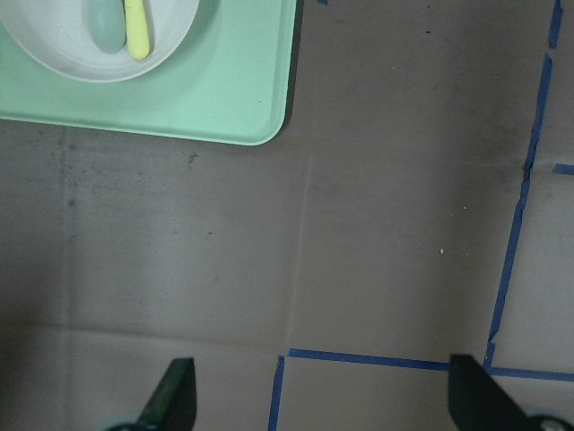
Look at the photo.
**In the wrist camera image, what side-to-side and up-down translation aligns the tool tip with the plate at x=50, y=30?**
Left by 25.0 centimeters, then up by 21.2 centimeters

**How far ahead of the fingertips, along the approach axis, is the plate at x=50, y=30?**
27.7 centimeters

